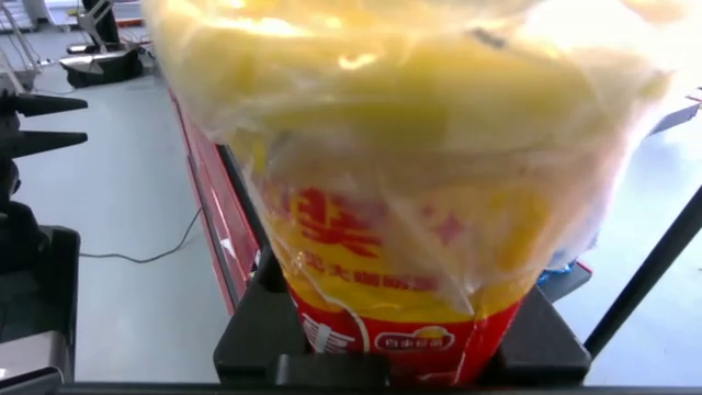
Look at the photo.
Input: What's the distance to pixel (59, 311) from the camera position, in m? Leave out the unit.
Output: 0.454
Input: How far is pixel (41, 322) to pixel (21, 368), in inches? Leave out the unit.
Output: 2.4
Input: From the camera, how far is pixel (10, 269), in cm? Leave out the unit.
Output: 46.8
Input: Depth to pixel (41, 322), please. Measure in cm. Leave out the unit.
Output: 43.6
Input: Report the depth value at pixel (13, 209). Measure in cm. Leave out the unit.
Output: 44.7
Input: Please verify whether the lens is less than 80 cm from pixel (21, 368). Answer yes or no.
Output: Yes
